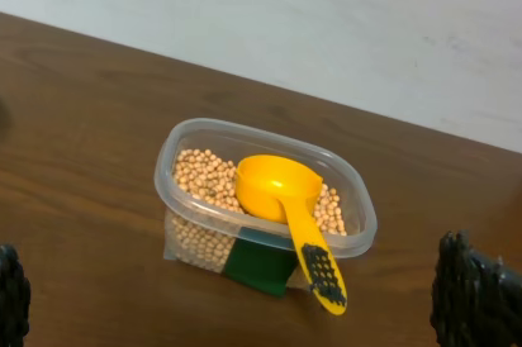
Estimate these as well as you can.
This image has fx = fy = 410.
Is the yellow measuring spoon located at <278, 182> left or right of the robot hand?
right

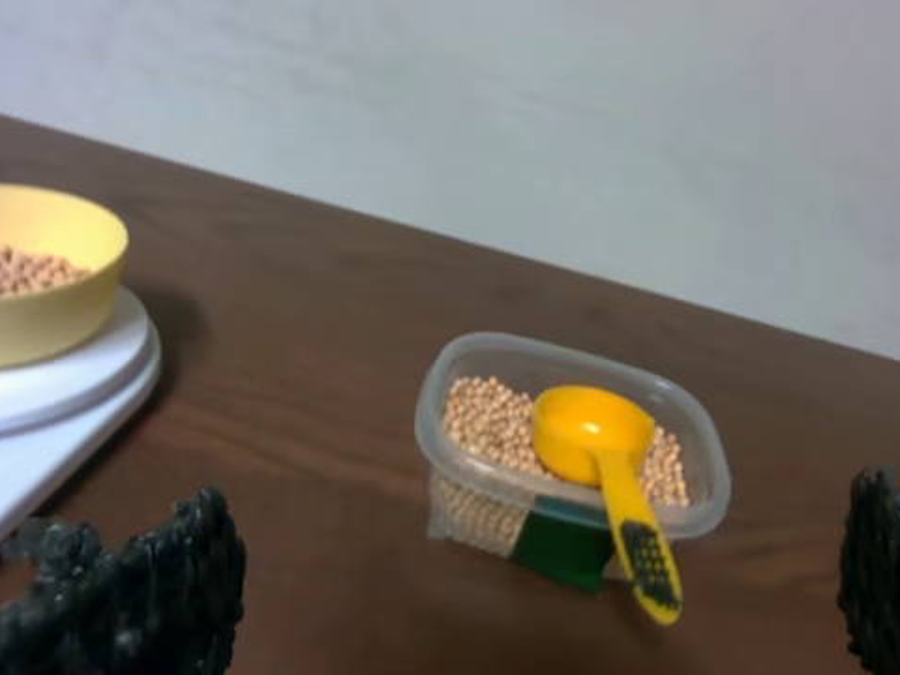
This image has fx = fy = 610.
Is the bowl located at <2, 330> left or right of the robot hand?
left

